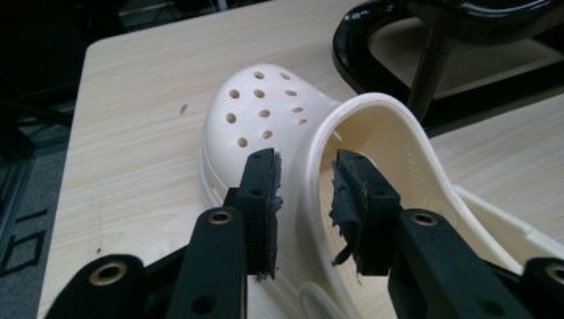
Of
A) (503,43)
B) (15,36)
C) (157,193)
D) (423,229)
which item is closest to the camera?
(423,229)

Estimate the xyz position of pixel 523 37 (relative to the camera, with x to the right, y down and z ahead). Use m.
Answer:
(0.141, -0.071, 0.167)

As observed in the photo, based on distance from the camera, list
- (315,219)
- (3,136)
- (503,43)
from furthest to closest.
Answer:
(3,136), (503,43), (315,219)

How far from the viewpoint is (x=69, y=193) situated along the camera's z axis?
0.231 metres

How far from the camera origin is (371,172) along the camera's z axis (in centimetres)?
9.2

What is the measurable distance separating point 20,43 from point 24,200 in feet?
2.135

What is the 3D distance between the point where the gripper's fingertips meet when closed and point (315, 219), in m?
0.026

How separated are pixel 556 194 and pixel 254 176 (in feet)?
0.747

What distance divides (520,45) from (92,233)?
45.7 cm

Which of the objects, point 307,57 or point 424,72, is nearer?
point 424,72

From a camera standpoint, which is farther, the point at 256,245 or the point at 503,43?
the point at 503,43

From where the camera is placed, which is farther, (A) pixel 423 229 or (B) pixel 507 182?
(B) pixel 507 182

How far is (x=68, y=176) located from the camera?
24.3cm

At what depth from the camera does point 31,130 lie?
120.8 centimetres

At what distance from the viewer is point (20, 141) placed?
1.083m

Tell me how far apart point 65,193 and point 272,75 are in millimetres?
191

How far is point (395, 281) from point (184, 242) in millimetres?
156

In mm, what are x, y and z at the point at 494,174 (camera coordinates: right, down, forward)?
(158, 11, 213)

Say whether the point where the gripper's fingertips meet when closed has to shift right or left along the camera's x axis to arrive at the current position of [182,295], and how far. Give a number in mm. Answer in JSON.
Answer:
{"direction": "left", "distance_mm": 27}

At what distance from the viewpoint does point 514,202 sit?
0.197 meters

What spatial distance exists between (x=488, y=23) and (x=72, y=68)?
61.65 inches

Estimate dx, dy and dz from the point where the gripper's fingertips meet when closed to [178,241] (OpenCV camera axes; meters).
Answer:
(-0.080, 0.048, 0.083)

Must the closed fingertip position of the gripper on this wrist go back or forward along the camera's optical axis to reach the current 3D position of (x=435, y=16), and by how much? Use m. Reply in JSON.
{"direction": "forward", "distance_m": 0.056}

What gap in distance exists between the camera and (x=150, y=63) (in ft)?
1.169

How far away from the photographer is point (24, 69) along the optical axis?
1210 mm

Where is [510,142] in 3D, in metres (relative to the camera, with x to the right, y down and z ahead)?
(0.184, -0.014, 0.231)

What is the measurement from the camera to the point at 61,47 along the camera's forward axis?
1213 mm
